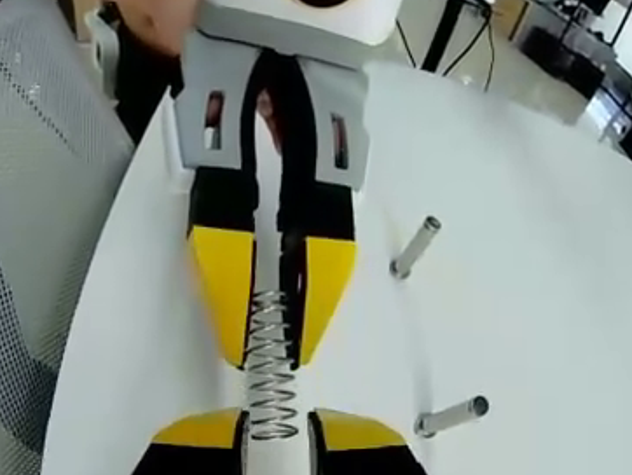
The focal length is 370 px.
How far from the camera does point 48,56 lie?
193 millimetres

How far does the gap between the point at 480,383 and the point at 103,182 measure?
0.331 metres

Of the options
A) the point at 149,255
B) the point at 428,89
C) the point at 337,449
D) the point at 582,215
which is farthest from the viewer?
the point at 428,89

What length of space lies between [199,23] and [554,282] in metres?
0.388

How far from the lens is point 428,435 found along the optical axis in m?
0.203

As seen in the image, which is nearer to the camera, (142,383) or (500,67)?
(142,383)

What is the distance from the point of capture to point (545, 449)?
0.694 feet

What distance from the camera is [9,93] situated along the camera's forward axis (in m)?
0.166

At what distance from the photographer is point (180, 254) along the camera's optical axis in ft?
0.797

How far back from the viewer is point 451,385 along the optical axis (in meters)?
0.231

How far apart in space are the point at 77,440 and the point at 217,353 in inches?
3.90

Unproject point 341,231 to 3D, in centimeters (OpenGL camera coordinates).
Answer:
(0.9, 0.2, -13.8)

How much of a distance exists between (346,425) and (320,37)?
0.135 m

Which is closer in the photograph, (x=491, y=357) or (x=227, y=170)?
(x=227, y=170)

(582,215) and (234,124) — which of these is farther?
(582,215)

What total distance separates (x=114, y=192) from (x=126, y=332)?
0.134 meters

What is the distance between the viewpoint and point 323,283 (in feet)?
0.429

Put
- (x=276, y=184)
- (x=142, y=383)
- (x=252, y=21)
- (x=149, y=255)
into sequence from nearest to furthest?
(x=252, y=21) < (x=142, y=383) < (x=149, y=255) < (x=276, y=184)

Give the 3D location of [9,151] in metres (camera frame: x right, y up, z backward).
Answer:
(-0.190, 0.060, -0.171)

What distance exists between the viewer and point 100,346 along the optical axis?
186mm

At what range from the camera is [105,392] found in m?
0.170

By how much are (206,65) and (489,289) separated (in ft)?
0.922

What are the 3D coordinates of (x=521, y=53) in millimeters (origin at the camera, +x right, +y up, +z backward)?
(2562, 2244, -3605)
